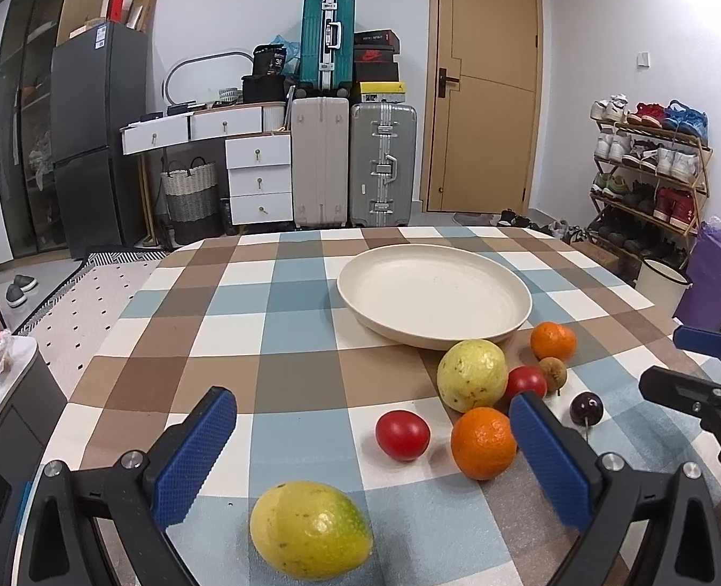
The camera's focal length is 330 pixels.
Say the depth of pixel (350, 418).
a. 28.9 cm
b. 20.3 cm
c. 58.3 cm
d. 41.0 cm
-> b
Measure pixel (497, 495) to pixel (632, 330), straight line.
a. 10.4 cm
b. 6.3 cm
c. 28.5 cm
d. 17.3 cm
-> c
What's the camera's distance to pixel (497, 495)?
a. 14.8 cm
b. 7.9 cm
c. 4.2 cm
-> a
